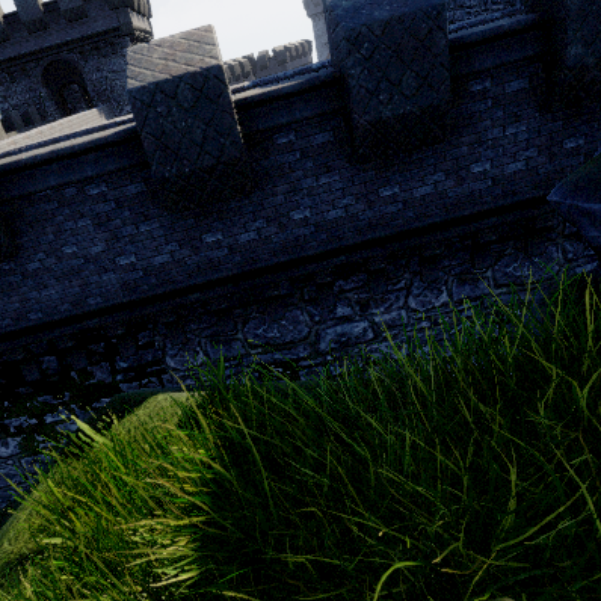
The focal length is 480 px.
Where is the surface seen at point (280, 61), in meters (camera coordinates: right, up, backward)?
(-3.16, 32.98, -71.77)

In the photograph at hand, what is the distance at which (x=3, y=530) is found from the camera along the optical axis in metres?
4.63

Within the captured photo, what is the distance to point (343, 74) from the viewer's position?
24.1ft

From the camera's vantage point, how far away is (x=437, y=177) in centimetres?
833

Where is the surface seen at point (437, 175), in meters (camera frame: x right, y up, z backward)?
(2.19, 1.97, -8.32)

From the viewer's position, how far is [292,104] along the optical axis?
758 centimetres

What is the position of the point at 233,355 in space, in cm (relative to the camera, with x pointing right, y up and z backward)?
(-140, -116, -977)

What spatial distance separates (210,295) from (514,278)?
19.5 ft

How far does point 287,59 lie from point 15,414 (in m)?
73.3

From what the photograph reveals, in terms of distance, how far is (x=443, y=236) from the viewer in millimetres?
8843

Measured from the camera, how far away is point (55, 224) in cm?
773

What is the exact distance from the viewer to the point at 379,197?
8.32 m

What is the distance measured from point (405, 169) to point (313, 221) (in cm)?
166

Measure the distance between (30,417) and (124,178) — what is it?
571cm

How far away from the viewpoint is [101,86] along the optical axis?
33.2 meters

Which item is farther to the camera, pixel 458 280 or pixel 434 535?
pixel 458 280

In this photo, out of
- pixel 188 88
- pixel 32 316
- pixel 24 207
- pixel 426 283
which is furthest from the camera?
pixel 426 283

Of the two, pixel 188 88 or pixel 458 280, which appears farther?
pixel 458 280

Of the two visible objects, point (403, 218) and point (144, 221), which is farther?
point (403, 218)

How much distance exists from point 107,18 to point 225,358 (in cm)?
3031

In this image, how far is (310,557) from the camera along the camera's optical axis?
6.25 ft

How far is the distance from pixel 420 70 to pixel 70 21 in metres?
31.8

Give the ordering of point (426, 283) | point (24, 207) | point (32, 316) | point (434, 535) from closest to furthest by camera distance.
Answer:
point (434, 535), point (24, 207), point (32, 316), point (426, 283)
